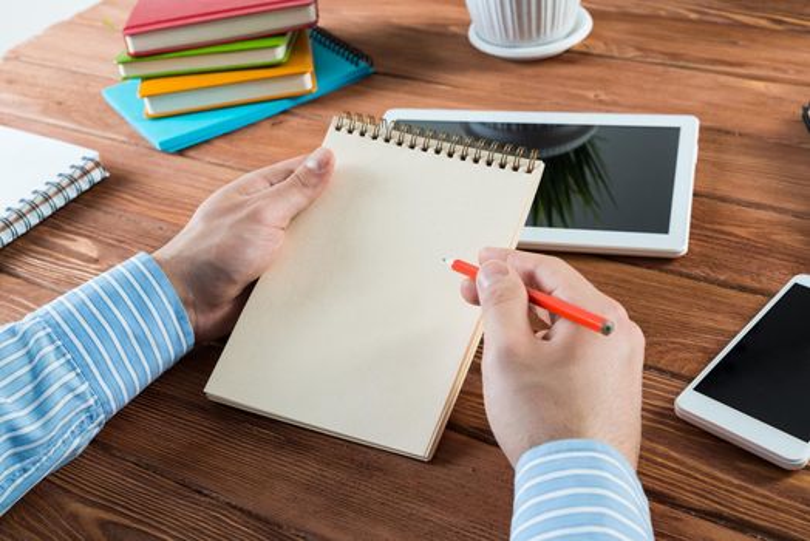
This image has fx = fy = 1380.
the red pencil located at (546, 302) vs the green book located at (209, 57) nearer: the red pencil
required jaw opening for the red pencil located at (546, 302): 8 mm
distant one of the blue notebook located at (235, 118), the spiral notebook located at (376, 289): the blue notebook
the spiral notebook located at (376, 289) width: 143 mm
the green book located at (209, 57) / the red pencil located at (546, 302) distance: 417 mm
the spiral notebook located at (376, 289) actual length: 216 mm
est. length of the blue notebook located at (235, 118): 204 mm
